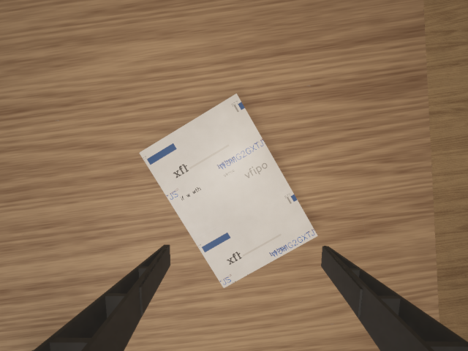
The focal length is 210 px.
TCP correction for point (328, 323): Right by 12 centimeters, down by 16 centimeters.
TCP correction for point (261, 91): Right by 2 centimeters, up by 13 centimeters.
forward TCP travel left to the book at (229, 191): 12 centimeters.
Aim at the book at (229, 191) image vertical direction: Up.
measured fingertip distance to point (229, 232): 12 centimeters.
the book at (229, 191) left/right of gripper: Left.
